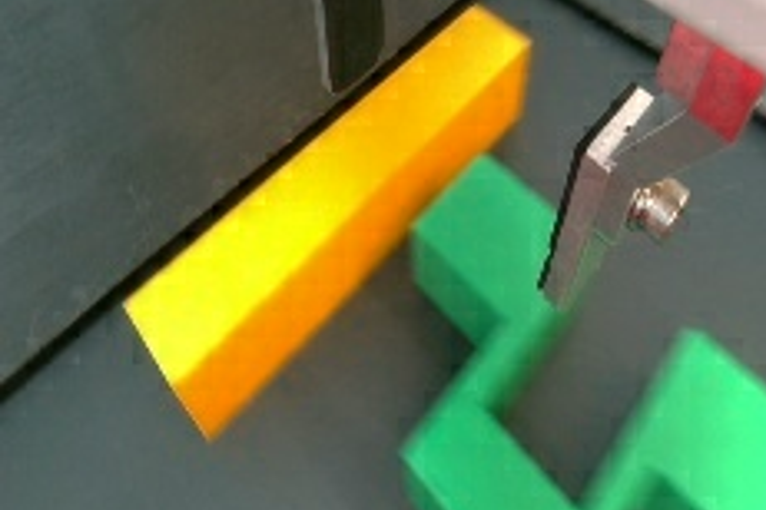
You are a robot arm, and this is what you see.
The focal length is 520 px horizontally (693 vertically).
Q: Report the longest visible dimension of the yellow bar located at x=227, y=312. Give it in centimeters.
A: 19.7 cm
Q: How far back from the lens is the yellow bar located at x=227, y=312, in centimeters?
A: 18.9 cm
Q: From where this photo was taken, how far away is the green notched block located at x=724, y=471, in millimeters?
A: 164 mm
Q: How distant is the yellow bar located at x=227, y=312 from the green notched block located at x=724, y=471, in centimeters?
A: 17.3 cm
